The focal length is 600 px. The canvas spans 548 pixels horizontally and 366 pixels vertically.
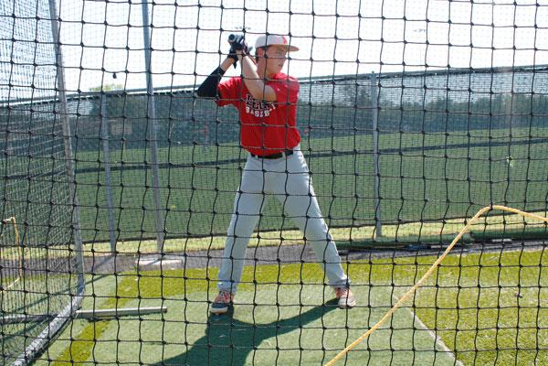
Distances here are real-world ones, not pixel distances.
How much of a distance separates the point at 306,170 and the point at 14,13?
207 cm

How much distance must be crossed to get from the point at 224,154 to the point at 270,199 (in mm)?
818

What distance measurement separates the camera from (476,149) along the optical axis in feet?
26.8

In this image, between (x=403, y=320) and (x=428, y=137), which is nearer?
(x=403, y=320)

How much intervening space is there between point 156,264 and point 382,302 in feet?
8.13

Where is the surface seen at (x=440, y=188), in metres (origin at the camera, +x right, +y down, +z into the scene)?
(2.40, 0.09, 8.58)

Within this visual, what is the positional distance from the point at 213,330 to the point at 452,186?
561 cm

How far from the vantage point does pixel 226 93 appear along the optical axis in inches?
157

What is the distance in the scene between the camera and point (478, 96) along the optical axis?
698 cm

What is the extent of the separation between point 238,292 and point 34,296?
1509 mm

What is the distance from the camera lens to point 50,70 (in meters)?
4.19

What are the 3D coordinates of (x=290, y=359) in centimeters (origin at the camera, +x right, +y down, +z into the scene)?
(10, 101, 341)

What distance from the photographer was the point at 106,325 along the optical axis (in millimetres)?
4102

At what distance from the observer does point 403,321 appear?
12.6 ft

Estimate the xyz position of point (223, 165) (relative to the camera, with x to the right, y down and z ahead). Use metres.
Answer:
(-0.64, -0.22, 7.46)

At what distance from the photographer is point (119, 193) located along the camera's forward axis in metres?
8.53

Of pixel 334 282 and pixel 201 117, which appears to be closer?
pixel 334 282

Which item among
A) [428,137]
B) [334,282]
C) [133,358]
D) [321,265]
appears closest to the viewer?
[133,358]

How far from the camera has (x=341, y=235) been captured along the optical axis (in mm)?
6902

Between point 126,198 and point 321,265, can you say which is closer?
point 321,265

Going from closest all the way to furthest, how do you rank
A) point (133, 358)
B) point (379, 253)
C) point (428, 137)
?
point (133, 358)
point (379, 253)
point (428, 137)

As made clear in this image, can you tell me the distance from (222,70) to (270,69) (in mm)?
313

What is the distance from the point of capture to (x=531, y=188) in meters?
8.50
